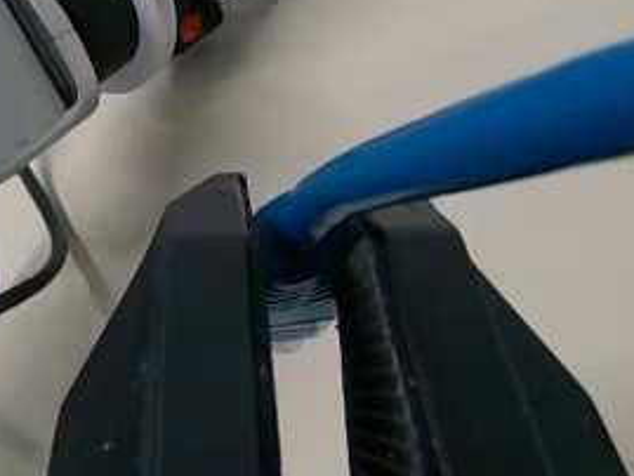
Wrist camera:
[request] For this image, determine the depth of point (236, 246).
[reply] 3.1in
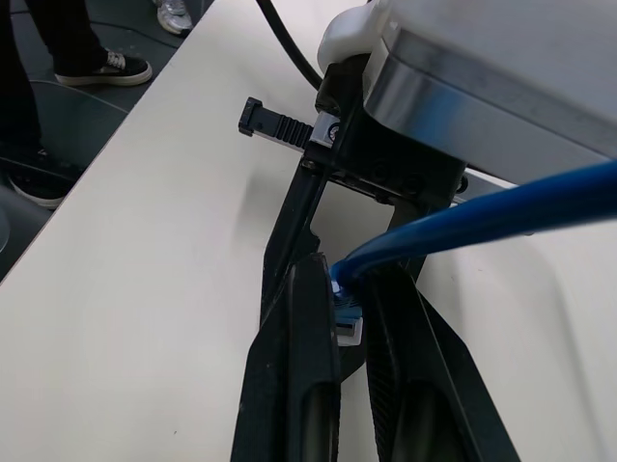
[request] For this image, determine the depth of point (338, 122).
[reply] 4.5in
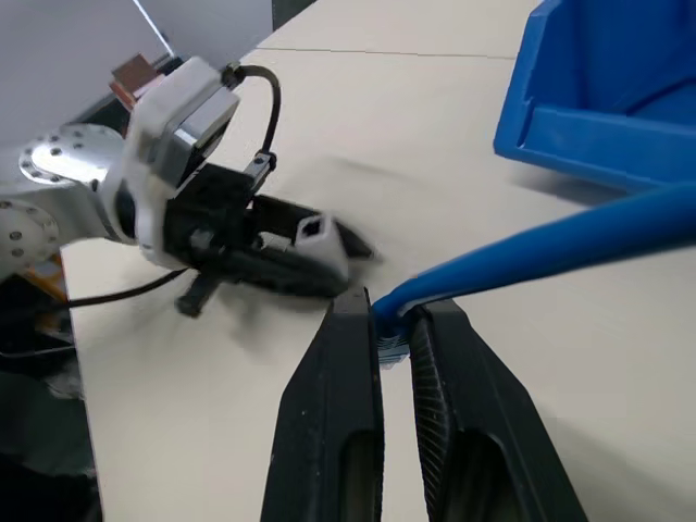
[request] For this image, determine the depth of point (255, 243).
[reply] 10.1in
